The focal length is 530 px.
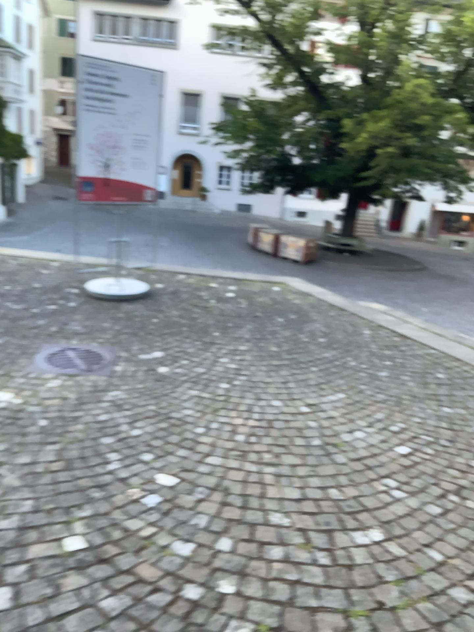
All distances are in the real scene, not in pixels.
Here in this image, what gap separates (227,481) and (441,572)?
94 centimetres

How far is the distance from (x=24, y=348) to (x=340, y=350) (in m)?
2.52

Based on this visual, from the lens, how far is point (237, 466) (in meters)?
2.57

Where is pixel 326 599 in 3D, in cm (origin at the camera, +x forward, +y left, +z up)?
(177, -30, -96)

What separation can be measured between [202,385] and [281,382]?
0.56 m

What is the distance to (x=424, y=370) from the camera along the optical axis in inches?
166

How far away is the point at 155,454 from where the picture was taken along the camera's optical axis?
2.63 m

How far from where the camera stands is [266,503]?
2279 millimetres

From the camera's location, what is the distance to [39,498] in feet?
7.11

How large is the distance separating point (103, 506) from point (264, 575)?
2.36 ft

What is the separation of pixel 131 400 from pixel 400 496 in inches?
65.0

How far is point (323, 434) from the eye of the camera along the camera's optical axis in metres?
3.00

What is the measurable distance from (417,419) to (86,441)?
197cm

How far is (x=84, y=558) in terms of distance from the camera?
185 centimetres

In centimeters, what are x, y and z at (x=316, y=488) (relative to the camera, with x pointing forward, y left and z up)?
(243, -36, -82)

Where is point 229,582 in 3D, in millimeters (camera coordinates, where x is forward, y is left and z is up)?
(1791, 22, -918)

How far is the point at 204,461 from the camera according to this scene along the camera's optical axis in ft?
8.51

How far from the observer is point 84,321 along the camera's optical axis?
15.5 feet
